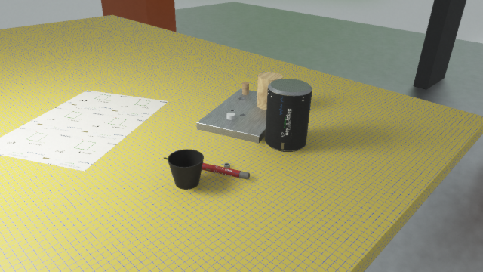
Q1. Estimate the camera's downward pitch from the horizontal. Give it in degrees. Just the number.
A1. 28

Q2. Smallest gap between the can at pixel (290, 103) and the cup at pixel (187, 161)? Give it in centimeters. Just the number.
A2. 14.3

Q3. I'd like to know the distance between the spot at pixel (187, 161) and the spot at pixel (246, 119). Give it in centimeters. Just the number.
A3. 19.8

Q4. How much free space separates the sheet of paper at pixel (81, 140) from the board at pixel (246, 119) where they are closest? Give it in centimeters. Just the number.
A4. 11.2

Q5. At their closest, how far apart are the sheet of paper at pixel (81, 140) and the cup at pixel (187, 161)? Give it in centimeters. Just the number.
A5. 14.4

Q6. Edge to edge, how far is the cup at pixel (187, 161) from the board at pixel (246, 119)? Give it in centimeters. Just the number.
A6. 13.7

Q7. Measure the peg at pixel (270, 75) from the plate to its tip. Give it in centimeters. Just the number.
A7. 6.5

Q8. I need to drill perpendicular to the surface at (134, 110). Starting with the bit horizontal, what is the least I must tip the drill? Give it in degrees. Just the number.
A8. 90

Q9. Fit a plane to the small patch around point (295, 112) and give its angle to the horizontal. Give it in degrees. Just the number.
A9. 90

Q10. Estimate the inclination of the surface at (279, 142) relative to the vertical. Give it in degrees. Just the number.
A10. 0

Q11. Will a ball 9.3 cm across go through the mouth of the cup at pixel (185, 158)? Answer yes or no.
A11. no

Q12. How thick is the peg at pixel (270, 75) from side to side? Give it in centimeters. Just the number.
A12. 5.0

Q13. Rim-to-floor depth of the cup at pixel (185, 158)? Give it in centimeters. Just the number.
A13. 3.8

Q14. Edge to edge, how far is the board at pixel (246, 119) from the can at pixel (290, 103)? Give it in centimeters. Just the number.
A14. 0.5

